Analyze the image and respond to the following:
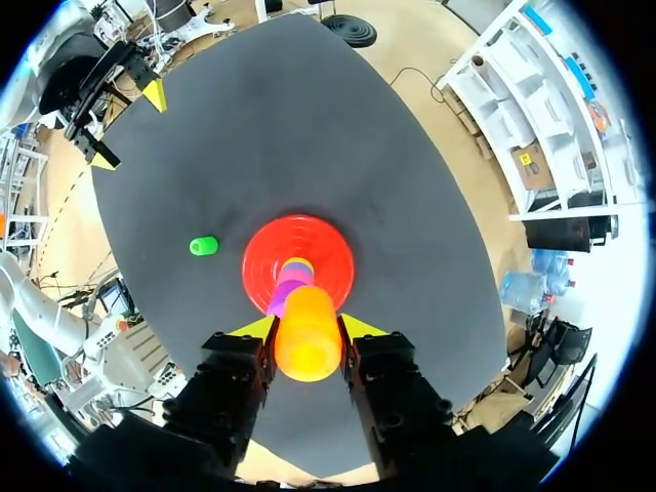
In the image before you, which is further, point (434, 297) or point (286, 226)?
point (434, 297)

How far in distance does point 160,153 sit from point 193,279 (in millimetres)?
254

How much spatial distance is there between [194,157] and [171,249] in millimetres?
169

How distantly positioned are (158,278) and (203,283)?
0.340 ft

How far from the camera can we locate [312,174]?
0.334 m

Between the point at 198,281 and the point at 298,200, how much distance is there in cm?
21.9

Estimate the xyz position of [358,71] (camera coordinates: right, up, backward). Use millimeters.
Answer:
(85, 339, -333)

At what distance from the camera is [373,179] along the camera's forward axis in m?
0.339

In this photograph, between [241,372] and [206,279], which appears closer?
[241,372]

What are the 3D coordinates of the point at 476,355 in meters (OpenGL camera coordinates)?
(0.388, -0.280, -0.360)

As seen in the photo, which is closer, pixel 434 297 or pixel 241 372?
pixel 241 372

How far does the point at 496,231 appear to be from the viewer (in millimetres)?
1113

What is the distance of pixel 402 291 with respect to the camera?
346mm

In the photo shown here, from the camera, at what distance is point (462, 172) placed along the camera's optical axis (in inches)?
43.37

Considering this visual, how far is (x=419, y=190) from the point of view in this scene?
34.4 cm

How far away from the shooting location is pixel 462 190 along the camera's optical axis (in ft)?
3.624

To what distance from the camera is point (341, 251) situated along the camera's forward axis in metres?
0.317
